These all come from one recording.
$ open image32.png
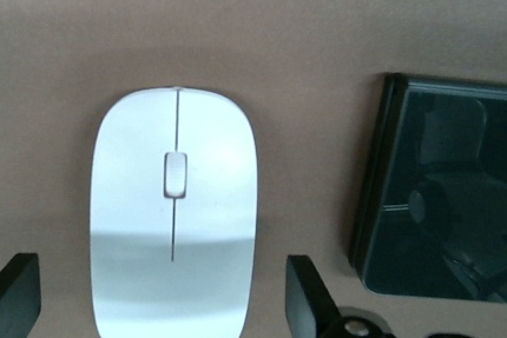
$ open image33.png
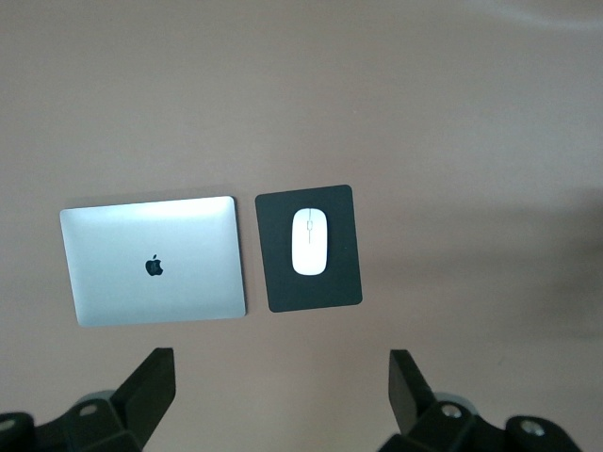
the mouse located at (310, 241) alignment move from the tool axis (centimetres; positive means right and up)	1.9, 0.4
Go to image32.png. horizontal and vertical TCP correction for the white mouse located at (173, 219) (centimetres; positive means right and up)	0.5, 2.8
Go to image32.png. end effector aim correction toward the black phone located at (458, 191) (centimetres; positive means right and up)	10.4, 3.5
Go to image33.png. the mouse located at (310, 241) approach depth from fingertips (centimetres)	44.9
